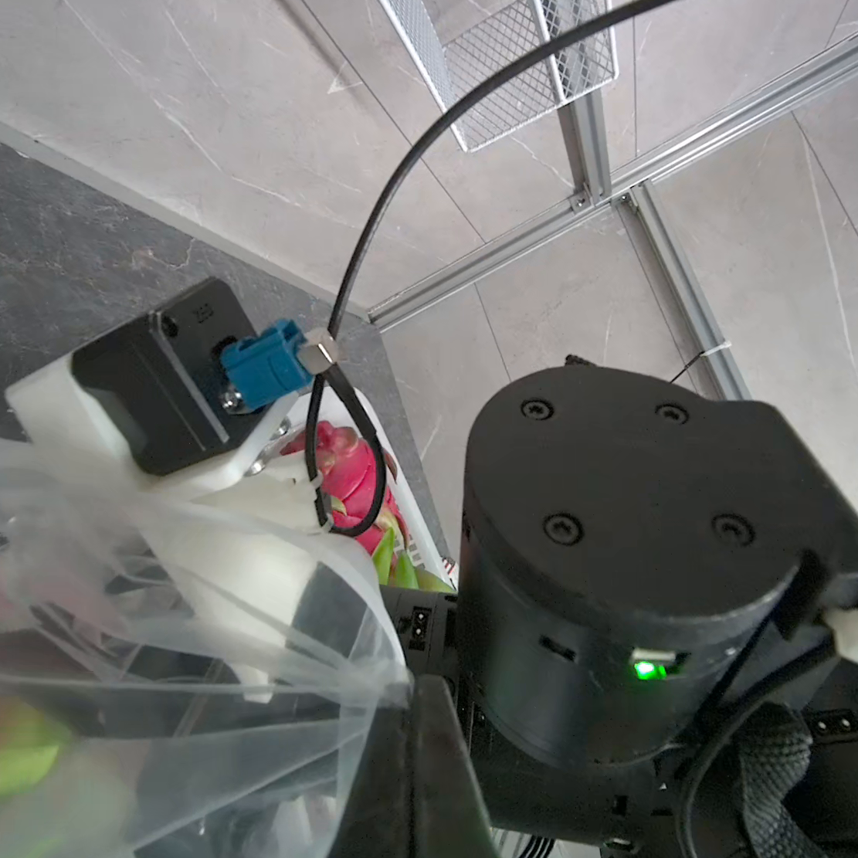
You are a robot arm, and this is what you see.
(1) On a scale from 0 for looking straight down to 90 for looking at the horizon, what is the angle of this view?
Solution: 71 degrees.
